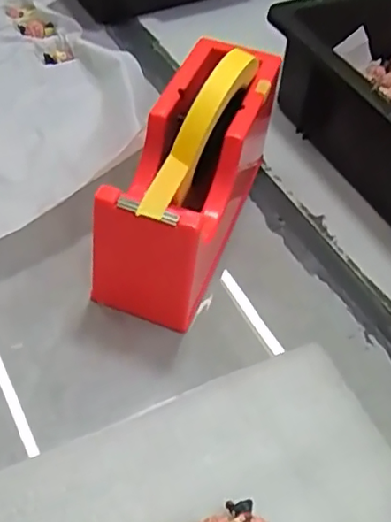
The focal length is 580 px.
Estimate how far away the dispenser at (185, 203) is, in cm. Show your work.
Edges: (235, 45), (121, 310)
True size ≈ 20.8 cm
Apparent size = sqrt((235 - 121)^2 + (310 - 45)^2) = 288 px
Depth = focal length * true size / apparent size = 580 * 20.8 / 288 = 41.9 cm
